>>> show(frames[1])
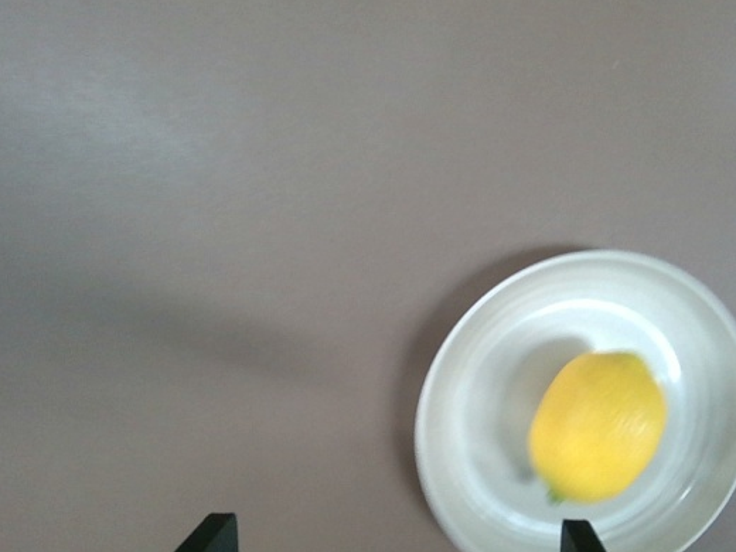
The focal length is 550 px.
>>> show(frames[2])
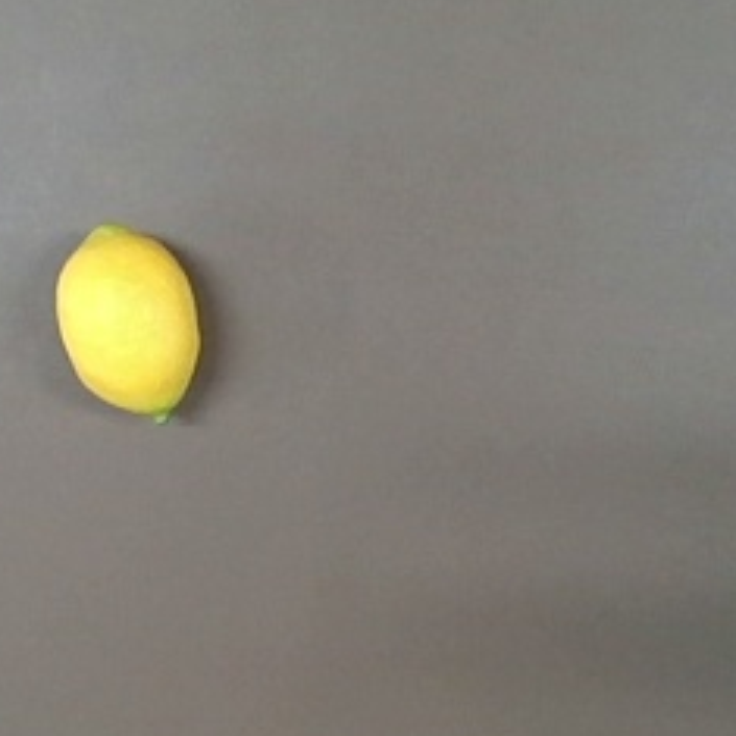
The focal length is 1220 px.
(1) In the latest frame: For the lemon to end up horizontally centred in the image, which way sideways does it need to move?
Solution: right
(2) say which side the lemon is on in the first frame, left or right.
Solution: right
